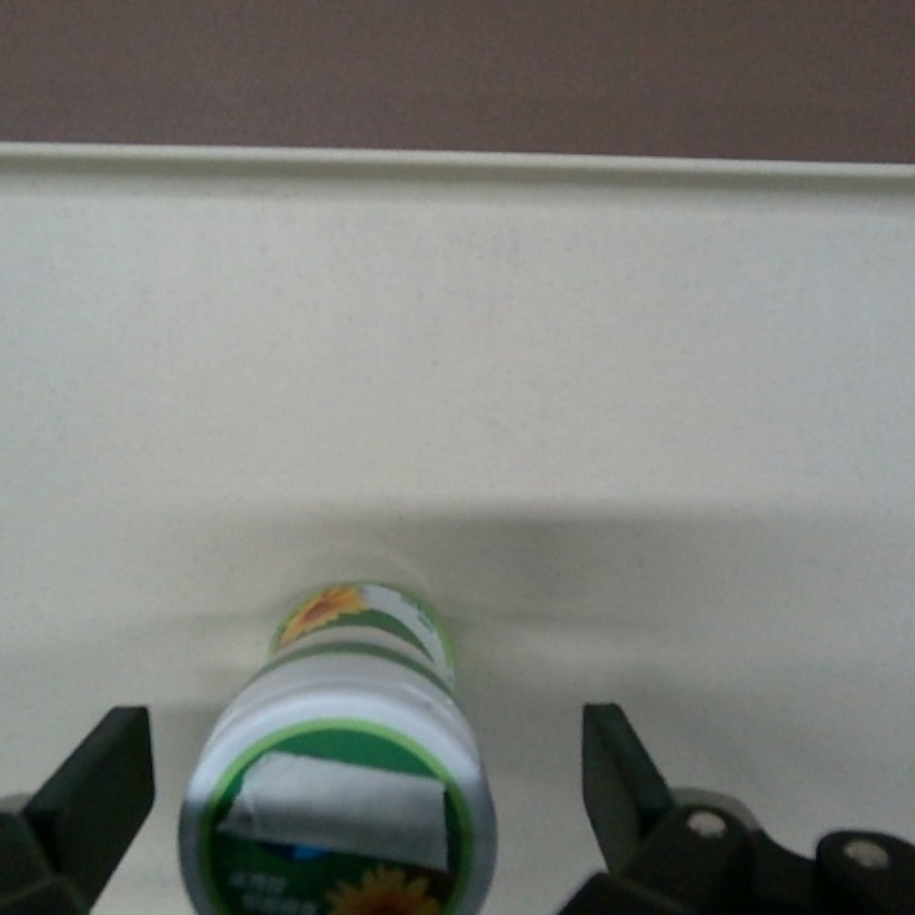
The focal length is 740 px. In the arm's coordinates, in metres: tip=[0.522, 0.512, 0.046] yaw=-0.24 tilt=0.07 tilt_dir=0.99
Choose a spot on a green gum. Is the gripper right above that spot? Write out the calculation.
Green gum: at (344, 792)
Going straight down, the gripper lands at: (370, 710)
Gap right in the picture: about -0.002 m
Gap up in the picture: about 0.001 m
Picture right, in the arm's axes = (cos(yaw), sin(yaw)) = (cos(-0.24), sin(-0.24)) = (0.971, -0.238)
Picture up, in the arm's axes = (-sin(yaw), cos(yaw)) = (0.238, 0.971)
Move = gap right * picture right + gap up * picture up = -0.002 * (0.971, -0.238) + 0.001 * (0.238, 0.971) = (-0.002, 0.001) m
Goal = tip + move = (0.522, 0.512) + (-0.002, 0.001) = (0.520, 0.513) m
Length of the move = sqrt((-0.002)^2 + 0.001^2) = 0.002 m
Lined up (within 0.02 m)? 0.002 < 0.02, so yes
